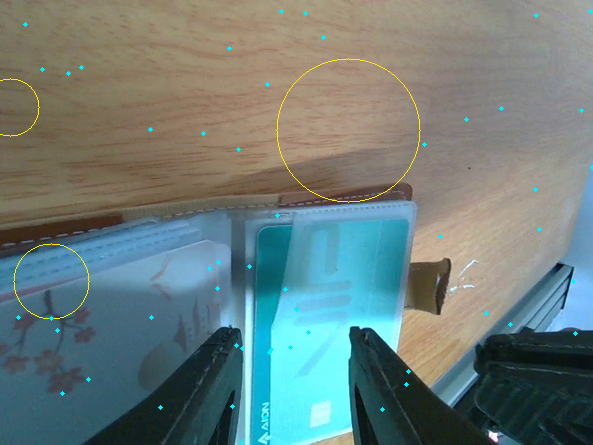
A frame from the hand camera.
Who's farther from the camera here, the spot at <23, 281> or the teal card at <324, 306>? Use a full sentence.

Looking at the spot at <23, 281> and the teal card at <324, 306>, the one further back is the teal card at <324, 306>.

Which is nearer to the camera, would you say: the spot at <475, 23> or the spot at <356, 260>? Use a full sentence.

Comparing the spot at <475, 23> with the spot at <356, 260>, the nearer to the camera is the spot at <356, 260>.

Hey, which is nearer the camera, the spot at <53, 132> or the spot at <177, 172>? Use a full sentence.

When the spot at <53, 132> and the spot at <177, 172> are compared by distance to the camera, the closer is the spot at <53, 132>.

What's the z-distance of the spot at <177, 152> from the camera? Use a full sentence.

The camera is separated from the spot at <177, 152> by 0.092 metres.

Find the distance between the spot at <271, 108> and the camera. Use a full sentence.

The spot at <271, 108> sits 0.108 metres from the camera.

